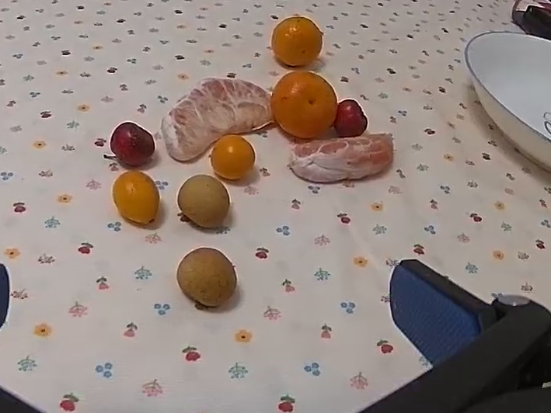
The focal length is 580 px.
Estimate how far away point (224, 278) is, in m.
0.25
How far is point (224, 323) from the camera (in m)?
0.25
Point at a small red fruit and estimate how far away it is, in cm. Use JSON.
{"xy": [350, 117], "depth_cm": 36.9}
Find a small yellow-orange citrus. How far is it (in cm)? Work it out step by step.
Location: (134, 196)
Edges: (123, 172), (150, 225)
Apparent size = sqrt((150 - 123)^2 + (225 - 172)^2) = 59 px
True size: about 3.0 cm
Depth = focal length * true size / apparent size = 580 * 3.0 / 59 = 29.5 cm
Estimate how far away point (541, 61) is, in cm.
46.3
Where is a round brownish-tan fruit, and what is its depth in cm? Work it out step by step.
Location: (207, 276)
Edges: (185, 255), (230, 300)
Apparent size = sqrt((230 - 185)^2 + (300 - 255)^2) = 64 px
True size: about 2.9 cm
Depth = focal length * true size / apparent size = 580 * 2.9 / 64 = 26.3 cm
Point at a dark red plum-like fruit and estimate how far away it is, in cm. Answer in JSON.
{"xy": [132, 144], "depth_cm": 32.6}
